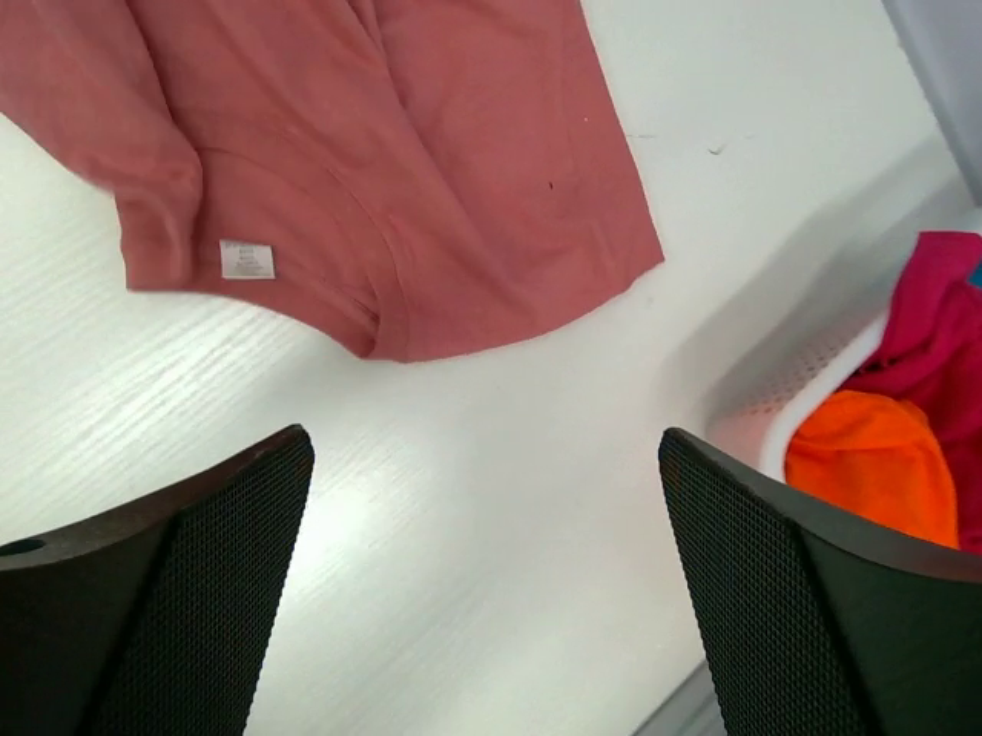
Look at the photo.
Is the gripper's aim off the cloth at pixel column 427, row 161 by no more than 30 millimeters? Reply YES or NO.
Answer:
NO.
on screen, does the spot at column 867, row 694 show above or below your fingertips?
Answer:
The spot at column 867, row 694 appears below the fingertips in the picture.
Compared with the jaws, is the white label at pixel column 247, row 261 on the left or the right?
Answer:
I'm going with left.
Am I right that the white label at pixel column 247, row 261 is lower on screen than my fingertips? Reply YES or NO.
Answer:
NO.
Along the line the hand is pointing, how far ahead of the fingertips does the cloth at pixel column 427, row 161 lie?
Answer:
Roughly 239 millimeters ahead of the tips.
